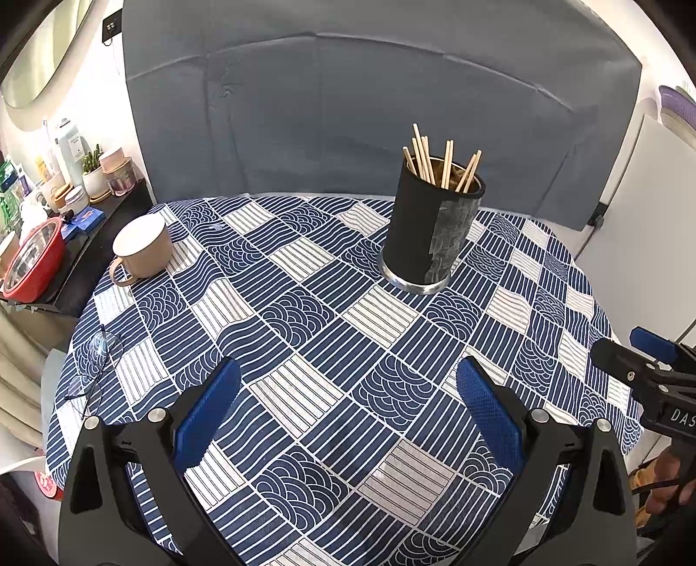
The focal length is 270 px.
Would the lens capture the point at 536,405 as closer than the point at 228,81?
Yes

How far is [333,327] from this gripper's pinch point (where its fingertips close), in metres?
0.197

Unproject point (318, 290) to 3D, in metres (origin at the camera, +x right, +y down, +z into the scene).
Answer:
(-0.039, 0.009, 0.363)

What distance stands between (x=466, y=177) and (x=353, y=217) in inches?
8.87

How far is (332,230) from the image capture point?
1.479ft

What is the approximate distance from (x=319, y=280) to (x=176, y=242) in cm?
27.3

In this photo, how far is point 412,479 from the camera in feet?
0.688

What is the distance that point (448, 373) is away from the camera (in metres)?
0.293

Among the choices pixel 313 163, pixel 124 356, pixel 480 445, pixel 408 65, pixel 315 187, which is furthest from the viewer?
pixel 315 187

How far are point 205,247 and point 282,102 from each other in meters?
0.279

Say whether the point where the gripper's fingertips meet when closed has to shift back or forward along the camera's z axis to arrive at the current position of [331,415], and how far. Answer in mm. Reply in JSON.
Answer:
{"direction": "forward", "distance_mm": 123}

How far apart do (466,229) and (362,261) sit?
16.2cm

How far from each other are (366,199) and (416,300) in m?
0.256

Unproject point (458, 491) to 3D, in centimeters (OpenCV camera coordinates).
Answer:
(11.5, 21.5, 19.8)

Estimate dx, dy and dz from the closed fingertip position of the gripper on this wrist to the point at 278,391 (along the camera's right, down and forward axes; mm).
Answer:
(-74, 80, 134)

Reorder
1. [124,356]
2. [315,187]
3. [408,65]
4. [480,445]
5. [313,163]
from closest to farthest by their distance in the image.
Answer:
[480,445], [124,356], [408,65], [313,163], [315,187]

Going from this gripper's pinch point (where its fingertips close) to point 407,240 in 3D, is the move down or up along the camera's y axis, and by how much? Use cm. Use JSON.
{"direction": "up", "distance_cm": 8.9}

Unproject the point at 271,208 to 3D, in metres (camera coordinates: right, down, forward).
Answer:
(-0.145, -0.145, 0.485)

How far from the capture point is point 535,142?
0.406 metres

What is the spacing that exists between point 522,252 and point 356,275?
367mm

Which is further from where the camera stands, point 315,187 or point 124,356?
point 315,187

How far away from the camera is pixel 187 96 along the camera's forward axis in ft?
1.080

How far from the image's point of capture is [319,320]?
331mm

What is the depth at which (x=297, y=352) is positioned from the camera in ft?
0.980

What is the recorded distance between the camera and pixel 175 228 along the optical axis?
433 millimetres

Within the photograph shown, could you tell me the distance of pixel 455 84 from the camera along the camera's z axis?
341 millimetres
